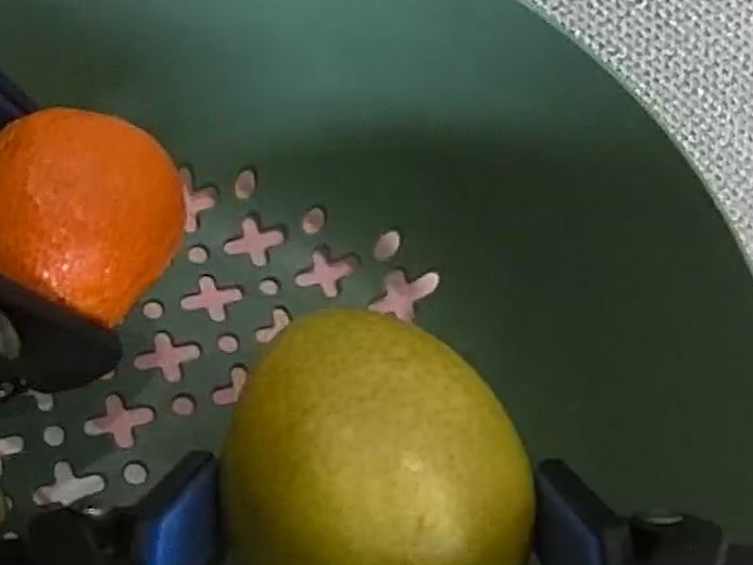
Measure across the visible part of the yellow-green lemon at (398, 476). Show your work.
Actual size ≈ 5.0 cm
Edges: (221, 493), (530, 465)
Size in pixels = √((530 − 221)² + (493 − 465)²) = 310 px
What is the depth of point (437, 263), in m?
0.20
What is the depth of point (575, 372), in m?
0.18
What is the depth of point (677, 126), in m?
0.20
